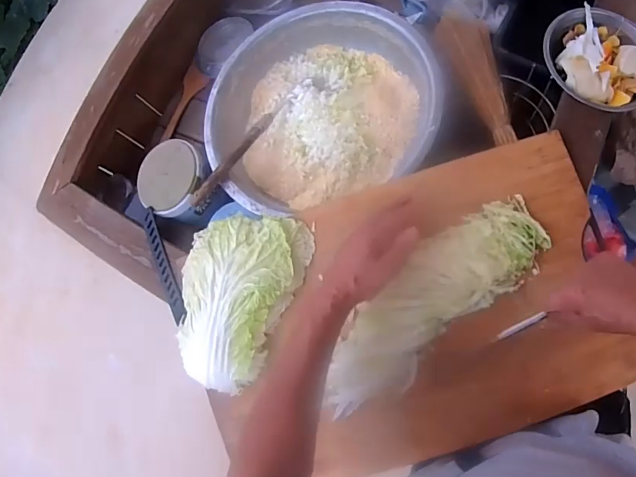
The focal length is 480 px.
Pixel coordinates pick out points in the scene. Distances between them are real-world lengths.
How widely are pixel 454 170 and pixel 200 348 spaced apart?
41.6 centimetres

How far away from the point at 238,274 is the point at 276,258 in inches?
2.24

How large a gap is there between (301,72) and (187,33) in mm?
334

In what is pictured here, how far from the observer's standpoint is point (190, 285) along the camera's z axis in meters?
0.66

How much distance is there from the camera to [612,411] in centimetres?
54.5

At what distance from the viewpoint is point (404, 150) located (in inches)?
29.89

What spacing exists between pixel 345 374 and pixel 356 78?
507 mm

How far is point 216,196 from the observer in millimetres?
828

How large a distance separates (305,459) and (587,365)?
37.7 centimetres

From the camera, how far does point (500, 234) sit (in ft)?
1.84

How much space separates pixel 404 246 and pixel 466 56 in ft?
1.44

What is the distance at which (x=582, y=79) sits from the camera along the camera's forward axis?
55.7cm

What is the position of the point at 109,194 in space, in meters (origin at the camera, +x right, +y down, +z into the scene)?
(-0.465, -0.089, 0.964)

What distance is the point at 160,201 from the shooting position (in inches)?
30.08

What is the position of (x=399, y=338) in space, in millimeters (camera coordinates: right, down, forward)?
(98, 124, 573)

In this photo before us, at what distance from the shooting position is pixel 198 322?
2.041ft

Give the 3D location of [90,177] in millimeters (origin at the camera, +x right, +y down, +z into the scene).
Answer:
(-488, -119, 910)

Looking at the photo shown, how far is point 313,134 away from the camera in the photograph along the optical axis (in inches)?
30.27
